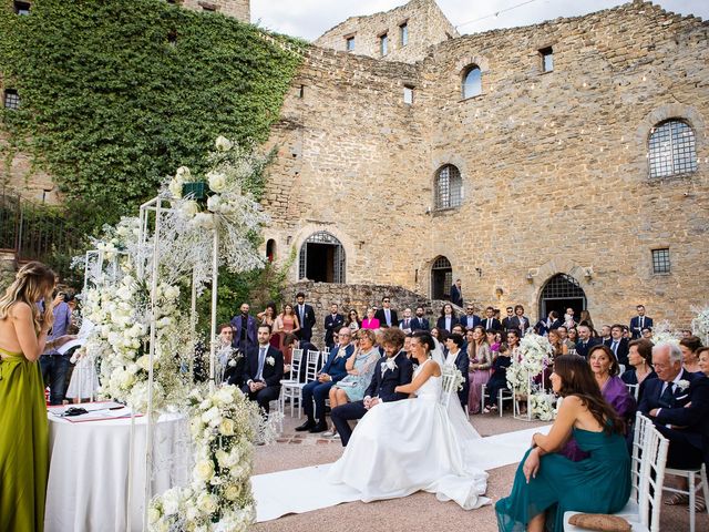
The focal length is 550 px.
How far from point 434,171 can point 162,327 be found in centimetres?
1729

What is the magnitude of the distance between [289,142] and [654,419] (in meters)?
14.6

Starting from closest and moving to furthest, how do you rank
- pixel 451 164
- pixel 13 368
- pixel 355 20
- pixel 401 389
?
pixel 13 368 < pixel 401 389 < pixel 451 164 < pixel 355 20

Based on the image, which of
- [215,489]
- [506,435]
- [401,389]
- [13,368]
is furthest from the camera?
[506,435]

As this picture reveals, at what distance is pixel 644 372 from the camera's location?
5379 mm

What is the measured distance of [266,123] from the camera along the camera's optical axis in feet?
54.9

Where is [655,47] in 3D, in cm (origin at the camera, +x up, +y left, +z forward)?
(594, -816, 1482)

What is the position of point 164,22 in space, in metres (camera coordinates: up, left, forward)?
(6.73, 5.26, 15.12)

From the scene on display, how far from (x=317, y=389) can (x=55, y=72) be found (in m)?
11.3

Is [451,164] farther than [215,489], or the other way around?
[451,164]

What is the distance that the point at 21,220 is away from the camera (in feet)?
34.8

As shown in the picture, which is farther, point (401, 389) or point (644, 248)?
point (644, 248)

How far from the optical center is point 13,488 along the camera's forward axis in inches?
127

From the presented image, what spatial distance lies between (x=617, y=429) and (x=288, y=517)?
2.44 m

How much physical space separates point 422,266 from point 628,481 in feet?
53.0

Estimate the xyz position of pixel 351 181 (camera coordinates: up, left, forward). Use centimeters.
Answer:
(284, 9, 1831)

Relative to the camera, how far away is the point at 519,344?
32.1 ft

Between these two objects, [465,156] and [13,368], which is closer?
[13,368]

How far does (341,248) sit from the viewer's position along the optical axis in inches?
714

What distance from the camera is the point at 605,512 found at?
321 cm

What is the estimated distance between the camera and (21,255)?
1070 cm

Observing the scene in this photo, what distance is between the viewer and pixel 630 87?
1519 cm

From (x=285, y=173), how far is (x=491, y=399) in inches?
410
